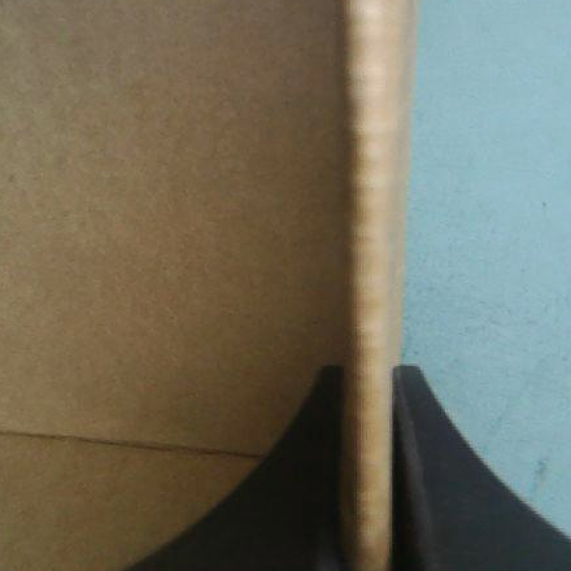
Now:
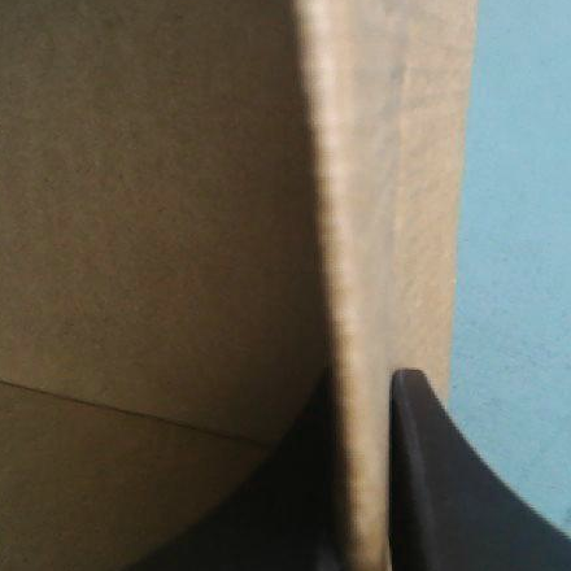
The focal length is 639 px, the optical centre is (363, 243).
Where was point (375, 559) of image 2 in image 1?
moved
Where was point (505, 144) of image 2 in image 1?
[450, 111]
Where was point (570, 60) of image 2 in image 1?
[510, 19]
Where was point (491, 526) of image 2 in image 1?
on the gripper
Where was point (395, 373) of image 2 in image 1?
on the gripper
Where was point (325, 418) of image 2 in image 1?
on the gripper
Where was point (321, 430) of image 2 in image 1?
on the gripper
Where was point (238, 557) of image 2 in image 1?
on the gripper
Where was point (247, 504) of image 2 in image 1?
on the gripper
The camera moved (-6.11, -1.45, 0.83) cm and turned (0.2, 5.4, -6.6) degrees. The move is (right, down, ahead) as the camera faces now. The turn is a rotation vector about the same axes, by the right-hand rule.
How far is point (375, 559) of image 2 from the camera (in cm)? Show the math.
Same point in image 1: it moved, so can't triangulate
Depth by eye ≈ 8.5 cm
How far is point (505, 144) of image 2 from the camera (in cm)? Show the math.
Same point in image 1: (450, 111)
Lens distortion: small
Without the rotation = (450, 111) rotated by (-0.2, -5.4, 6.6) degrees = (404, 122)
Shift in x = 404 - 505 = -101 px
Pixels from centre = 404 - 363 = 41 px
Depth = (focal length · move right - pixels from centre · move ahead) / shift = (639 · (-6.11) - 41 · 0.83) / (-101) = (-3904.29 - 34.03) / (-101) = -3938.32 / (-101) = 39.0 cm
